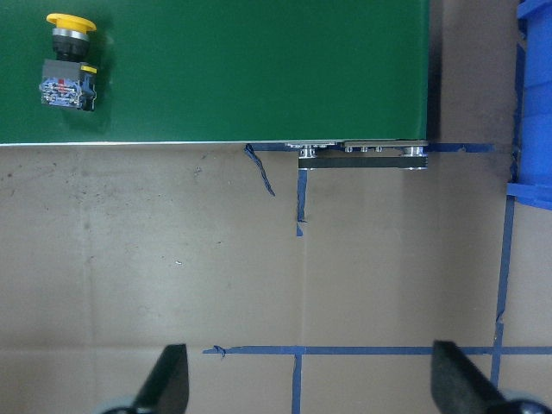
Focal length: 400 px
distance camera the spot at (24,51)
0.369 m.
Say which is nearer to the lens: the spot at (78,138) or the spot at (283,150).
The spot at (78,138).
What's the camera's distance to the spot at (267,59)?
0.368 m.
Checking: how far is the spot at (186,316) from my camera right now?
0.468 m.
